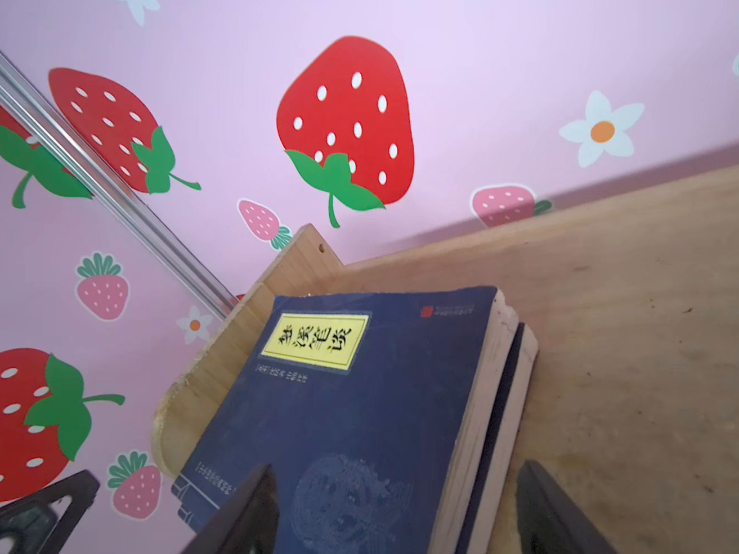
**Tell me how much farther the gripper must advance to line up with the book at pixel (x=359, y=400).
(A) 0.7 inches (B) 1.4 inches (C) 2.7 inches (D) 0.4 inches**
(C)

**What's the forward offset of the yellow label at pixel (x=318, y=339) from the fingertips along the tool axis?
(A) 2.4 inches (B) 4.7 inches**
(B)

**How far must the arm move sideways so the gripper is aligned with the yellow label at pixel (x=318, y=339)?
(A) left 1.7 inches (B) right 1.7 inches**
(A)

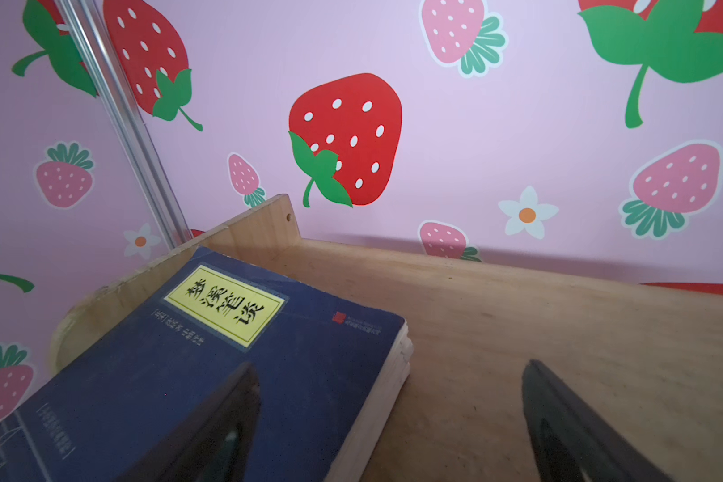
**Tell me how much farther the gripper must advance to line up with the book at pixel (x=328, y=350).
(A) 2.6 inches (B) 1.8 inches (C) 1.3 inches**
(B)

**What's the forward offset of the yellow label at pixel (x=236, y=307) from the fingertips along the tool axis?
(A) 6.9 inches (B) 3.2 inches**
(B)

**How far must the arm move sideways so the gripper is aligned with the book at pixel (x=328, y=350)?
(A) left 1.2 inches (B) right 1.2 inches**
(A)

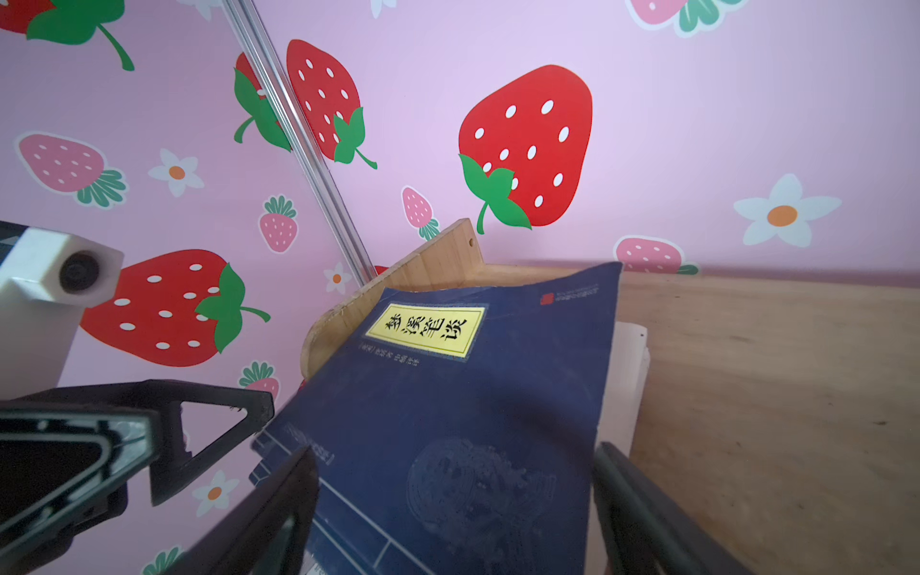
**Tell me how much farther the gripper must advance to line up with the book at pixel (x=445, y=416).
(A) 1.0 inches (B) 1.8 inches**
(B)

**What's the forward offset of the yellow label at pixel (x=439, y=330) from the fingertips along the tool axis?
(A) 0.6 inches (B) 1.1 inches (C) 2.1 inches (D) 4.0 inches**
(D)

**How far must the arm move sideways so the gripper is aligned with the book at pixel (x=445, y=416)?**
Left 0.1 inches.

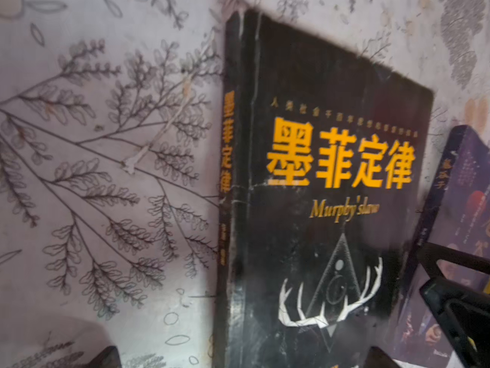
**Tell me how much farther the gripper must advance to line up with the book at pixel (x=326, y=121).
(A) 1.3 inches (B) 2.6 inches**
(B)

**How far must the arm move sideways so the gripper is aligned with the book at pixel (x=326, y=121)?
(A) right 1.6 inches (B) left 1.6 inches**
(A)

